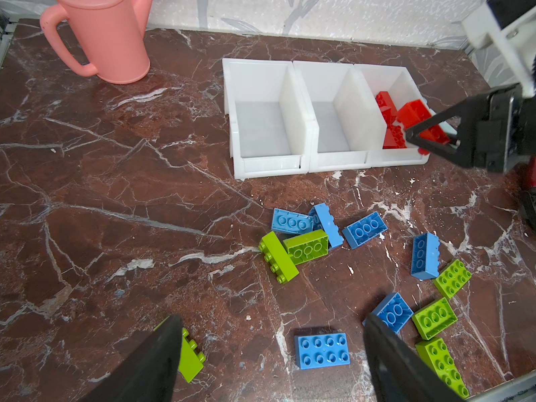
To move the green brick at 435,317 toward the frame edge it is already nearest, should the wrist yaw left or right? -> Left.
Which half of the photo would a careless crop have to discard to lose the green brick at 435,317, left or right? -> Right.
